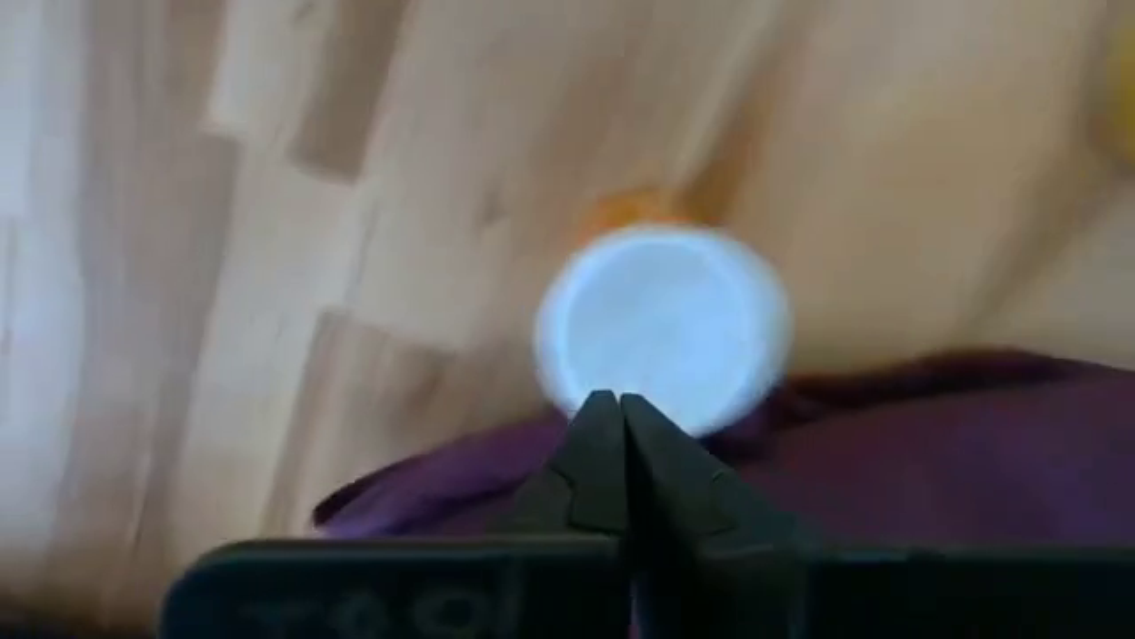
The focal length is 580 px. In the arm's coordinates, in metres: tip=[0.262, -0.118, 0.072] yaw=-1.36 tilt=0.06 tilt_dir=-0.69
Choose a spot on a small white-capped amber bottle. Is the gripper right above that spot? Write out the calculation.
Small white-capped amber bottle: at (660, 329)
Where the gripper would land: (592, 311)
Error right in the picture: about 0.009 m
Error up in the picture: about 0.014 m, ignoring height (the point only appears below the landing spot because of the viewpoint)
Picture right, in the arm's axes = (cos(yaw), sin(yaw)) = (cos(-1.36), sin(-1.36)) = (0.209, -0.978)
Picture up, in the arm's axes = (-sin(yaw), cos(yaw)) = (0.978, 0.209)
Move = error right * picture right + error up * picture up = 0.009 * (0.209, -0.978) + 0.014 * (0.978, 0.209) = (0.016, -0.006) m
Goal = tip + move = (0.262, -0.118) + (0.016, -0.006) = (0.278, -0.124) m
Length of the move = sqrt(0.016^2 + (-0.006)^2) = 0.017 m
Lined up (within 0.02 m)? 0.017 < 0.02, so yes
